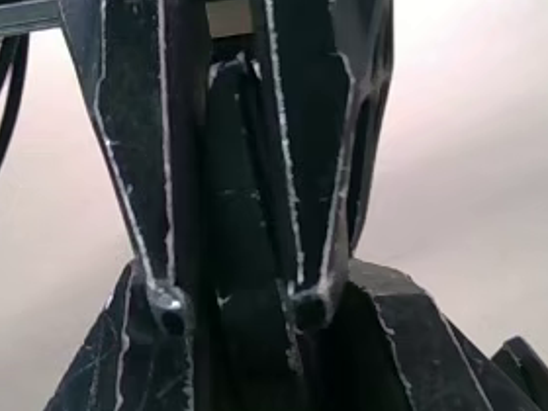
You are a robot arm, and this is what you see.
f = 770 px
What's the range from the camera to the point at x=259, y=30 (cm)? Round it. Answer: It's 8 centimeters away.
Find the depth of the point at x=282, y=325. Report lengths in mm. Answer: I'd say 72 millimeters.
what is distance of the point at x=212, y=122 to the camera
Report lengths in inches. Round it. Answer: 3 inches.
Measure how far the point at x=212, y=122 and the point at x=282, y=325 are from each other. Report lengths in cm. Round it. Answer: Around 2 centimeters, point to point.
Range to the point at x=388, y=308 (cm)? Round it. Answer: Approximately 7 centimeters.
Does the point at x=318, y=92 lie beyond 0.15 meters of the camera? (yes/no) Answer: no
